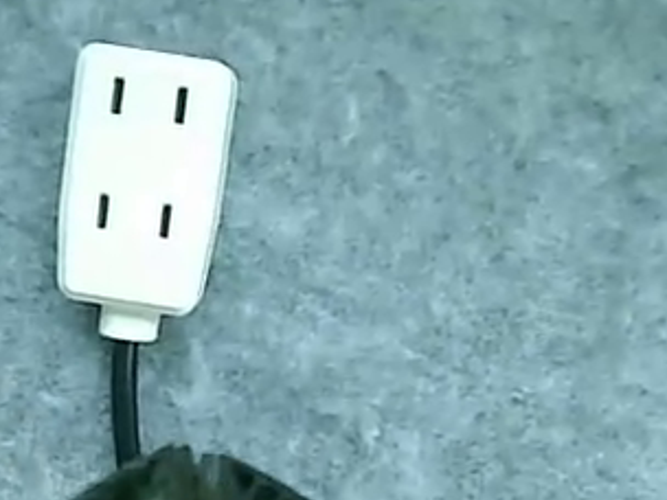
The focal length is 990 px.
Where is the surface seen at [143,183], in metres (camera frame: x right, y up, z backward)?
(-0.036, 0.013, -0.184)

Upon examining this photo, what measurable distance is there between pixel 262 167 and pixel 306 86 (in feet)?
0.06

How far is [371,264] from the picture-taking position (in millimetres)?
206

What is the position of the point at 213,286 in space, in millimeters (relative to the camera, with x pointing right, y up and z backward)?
(-25, -8, -205)

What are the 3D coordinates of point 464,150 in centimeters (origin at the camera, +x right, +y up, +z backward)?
(2.7, 2.0, -20.7)

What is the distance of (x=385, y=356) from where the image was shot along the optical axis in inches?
8.08

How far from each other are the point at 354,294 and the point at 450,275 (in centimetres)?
2.0

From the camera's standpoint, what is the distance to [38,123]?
0.20 m

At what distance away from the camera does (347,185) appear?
0.676 ft

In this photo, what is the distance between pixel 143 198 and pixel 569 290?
8.9 cm

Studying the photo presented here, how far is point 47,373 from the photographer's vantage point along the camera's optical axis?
0.20 metres

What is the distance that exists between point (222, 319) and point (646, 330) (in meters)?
0.09

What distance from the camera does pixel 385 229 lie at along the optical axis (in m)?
0.21

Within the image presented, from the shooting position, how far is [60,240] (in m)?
0.19

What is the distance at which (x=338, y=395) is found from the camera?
0.671 ft

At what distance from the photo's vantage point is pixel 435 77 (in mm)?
207

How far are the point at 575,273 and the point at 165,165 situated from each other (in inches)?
3.41

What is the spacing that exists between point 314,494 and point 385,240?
0.06 meters
